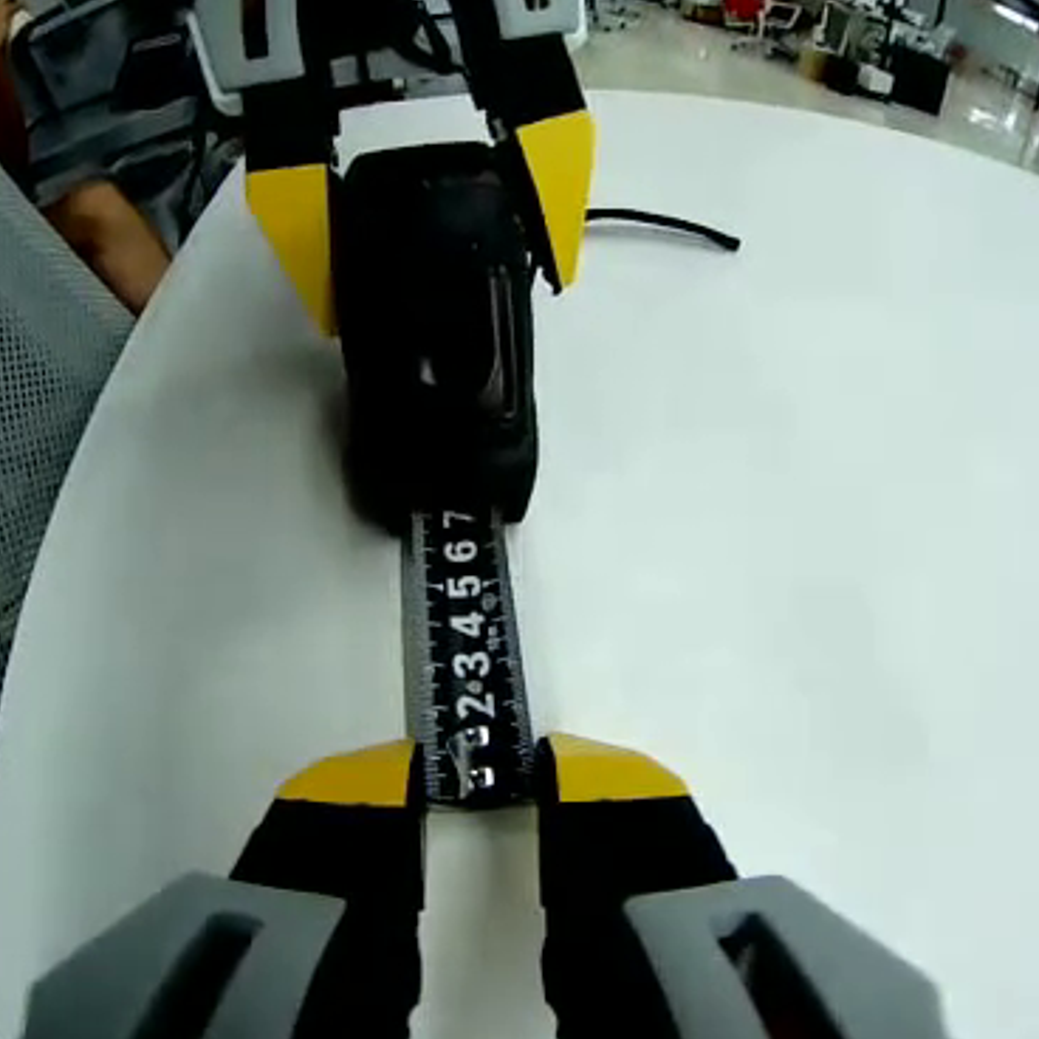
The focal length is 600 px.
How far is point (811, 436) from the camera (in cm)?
18.2
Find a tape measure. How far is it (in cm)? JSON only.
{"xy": [467, 687], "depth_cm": 12.5}
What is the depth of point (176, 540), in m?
0.16
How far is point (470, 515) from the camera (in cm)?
15.1
